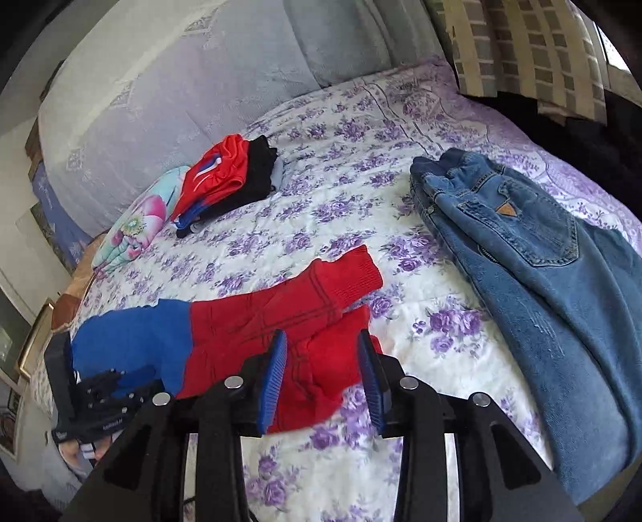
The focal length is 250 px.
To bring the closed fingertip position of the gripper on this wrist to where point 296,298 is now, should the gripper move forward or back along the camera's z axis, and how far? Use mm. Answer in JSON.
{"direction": "forward", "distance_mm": 59}

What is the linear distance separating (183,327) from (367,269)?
21.7cm

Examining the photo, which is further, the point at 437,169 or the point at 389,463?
the point at 437,169

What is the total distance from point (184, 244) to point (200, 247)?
0.324 ft

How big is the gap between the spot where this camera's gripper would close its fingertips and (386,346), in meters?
0.07

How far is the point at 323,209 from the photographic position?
374mm

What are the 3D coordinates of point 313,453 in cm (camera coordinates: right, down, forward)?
(-0.6, 12.2, 13.6)

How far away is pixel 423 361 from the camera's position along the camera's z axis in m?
0.15

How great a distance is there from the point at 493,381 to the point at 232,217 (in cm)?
50.3

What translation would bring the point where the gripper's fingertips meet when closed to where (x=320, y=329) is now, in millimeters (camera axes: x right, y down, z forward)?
(-3, 4, 50)

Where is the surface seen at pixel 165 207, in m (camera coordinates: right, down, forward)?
(-0.529, -0.223, 0.687)

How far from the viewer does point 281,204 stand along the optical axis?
17.29 inches

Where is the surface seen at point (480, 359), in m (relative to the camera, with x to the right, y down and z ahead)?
(0.106, 0.057, 0.135)

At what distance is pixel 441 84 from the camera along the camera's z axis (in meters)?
0.45

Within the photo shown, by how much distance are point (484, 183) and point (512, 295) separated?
163 mm

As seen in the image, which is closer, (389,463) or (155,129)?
(389,463)

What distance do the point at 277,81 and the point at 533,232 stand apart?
78.9 cm

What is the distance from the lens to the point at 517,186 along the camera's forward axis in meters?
0.21

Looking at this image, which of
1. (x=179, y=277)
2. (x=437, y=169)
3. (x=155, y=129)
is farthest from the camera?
(x=155, y=129)

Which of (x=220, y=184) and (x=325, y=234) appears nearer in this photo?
(x=325, y=234)

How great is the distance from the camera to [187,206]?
482 mm

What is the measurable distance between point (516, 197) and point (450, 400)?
0.816ft

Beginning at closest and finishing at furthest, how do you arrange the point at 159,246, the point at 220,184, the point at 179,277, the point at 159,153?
the point at 179,277
the point at 220,184
the point at 159,246
the point at 159,153

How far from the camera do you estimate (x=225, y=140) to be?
478mm

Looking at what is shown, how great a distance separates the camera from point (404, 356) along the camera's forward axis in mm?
162

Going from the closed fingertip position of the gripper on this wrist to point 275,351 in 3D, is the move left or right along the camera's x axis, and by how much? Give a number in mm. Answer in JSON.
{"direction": "left", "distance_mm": 21}

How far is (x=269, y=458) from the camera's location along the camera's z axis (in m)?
0.14
